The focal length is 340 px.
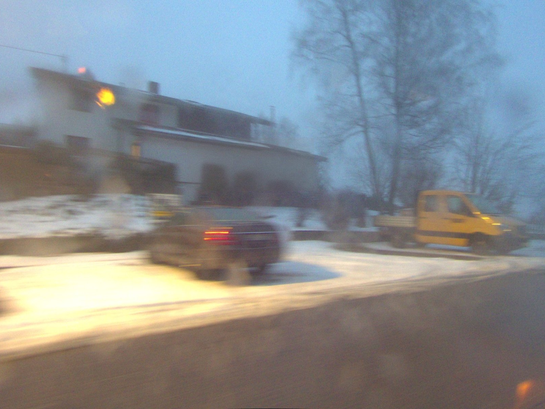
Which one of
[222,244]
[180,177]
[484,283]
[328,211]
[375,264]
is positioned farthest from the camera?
[180,177]

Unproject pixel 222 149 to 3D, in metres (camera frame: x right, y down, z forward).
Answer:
(-3.44, -3.71, 23.41)

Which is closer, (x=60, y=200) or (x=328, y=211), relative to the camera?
(x=60, y=200)

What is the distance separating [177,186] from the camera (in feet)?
70.0

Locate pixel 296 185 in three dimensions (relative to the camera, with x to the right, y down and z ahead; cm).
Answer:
(194, -142, 2701)

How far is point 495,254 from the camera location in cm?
1068

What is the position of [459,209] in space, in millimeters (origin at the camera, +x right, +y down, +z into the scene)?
(6536, 175, 11749)

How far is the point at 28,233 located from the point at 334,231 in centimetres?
1129

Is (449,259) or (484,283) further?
(449,259)

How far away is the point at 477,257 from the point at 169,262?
8.44 metres

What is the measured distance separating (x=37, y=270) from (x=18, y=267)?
0.50 metres

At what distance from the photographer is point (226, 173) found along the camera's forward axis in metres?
18.3

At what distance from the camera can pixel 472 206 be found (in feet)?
38.5

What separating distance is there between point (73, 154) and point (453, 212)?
14.8m

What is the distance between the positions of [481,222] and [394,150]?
12426 mm

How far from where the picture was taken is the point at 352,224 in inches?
689

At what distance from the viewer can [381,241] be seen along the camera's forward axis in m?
14.9

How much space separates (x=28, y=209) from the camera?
11.2 meters

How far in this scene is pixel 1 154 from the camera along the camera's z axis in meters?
11.8

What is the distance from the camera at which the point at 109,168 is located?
14395 mm

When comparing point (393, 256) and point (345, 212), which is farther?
point (345, 212)

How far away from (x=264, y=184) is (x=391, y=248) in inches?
544

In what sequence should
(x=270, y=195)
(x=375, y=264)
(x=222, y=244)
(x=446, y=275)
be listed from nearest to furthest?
1. (x=222, y=244)
2. (x=446, y=275)
3. (x=375, y=264)
4. (x=270, y=195)
